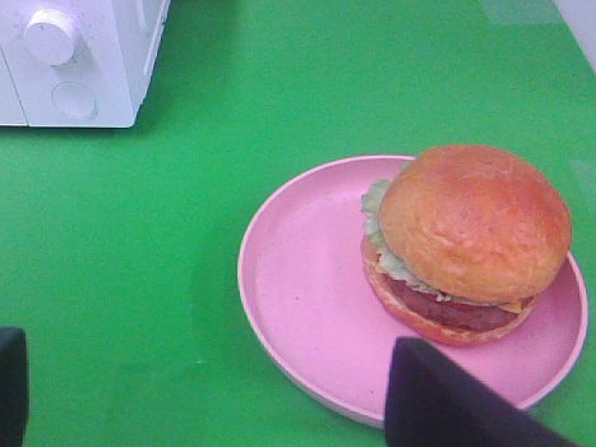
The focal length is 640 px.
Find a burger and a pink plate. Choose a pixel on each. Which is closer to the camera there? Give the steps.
Burger: pixel (466, 234), depth ≈ 34.8 cm
Pink plate: pixel (317, 316), depth ≈ 41.2 cm
Compare the depths: 34.8 < 41.2
Closer: burger
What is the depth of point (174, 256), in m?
0.460
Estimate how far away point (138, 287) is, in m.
0.445
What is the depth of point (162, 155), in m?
0.533
